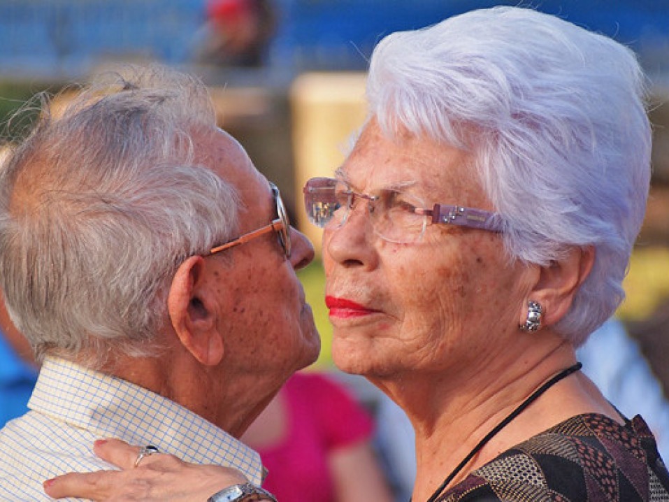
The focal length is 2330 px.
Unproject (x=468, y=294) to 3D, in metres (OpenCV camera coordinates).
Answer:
(0.28, 0.09, 4.97)

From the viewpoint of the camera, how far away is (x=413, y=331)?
5.03 meters

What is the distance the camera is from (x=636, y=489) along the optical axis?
4.54 metres

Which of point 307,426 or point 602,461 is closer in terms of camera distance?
point 602,461

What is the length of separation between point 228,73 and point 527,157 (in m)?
24.3

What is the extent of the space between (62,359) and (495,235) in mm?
974

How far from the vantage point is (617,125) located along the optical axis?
495cm

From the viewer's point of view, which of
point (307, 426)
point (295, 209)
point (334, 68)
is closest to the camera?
point (307, 426)

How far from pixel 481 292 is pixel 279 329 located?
0.65m

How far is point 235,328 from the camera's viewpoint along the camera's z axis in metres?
5.32

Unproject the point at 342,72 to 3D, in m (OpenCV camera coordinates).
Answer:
(0.10, -2.14, 27.91)

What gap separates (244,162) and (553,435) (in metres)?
1.14

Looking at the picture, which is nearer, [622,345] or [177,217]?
[177,217]

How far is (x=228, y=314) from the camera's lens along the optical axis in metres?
5.29

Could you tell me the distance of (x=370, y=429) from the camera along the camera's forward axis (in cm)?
965

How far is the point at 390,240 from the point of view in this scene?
5.09 meters

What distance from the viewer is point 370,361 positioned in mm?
5101

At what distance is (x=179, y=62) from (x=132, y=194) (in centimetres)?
2399

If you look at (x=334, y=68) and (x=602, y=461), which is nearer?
(x=602, y=461)

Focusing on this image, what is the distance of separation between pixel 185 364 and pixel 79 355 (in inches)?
10.6

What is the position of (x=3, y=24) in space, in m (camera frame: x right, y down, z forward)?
(-4.23, -2.89, 29.82)

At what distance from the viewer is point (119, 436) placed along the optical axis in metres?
4.92

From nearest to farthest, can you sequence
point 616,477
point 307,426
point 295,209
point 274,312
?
point 616,477 → point 274,312 → point 307,426 → point 295,209
